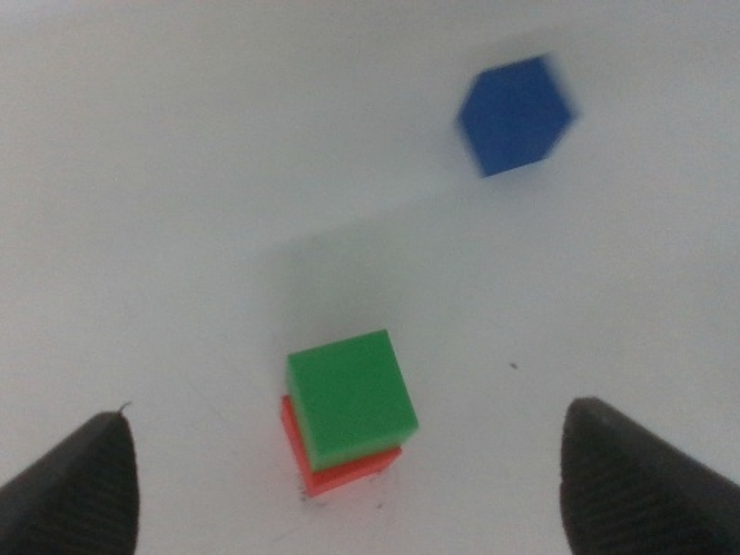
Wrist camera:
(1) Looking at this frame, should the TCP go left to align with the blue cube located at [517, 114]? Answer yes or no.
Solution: No
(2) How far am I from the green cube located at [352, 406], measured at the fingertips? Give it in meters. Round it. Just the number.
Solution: 0.20
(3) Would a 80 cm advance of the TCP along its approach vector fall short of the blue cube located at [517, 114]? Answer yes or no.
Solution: No
